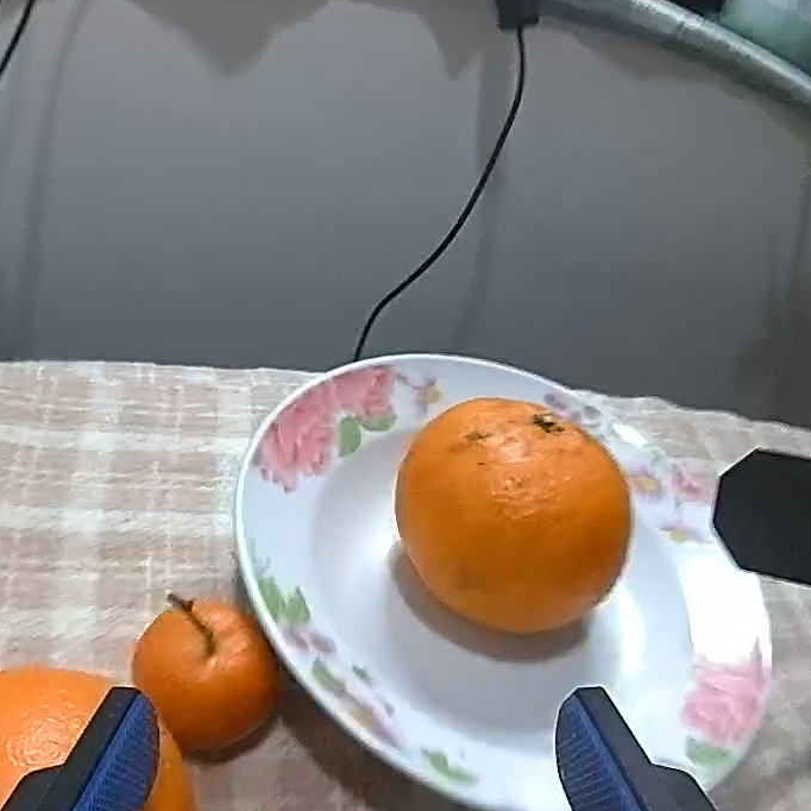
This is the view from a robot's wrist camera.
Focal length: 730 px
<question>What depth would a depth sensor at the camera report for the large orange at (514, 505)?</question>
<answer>18.8 cm</answer>
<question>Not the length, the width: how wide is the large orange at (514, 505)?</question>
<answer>6.7 cm</answer>
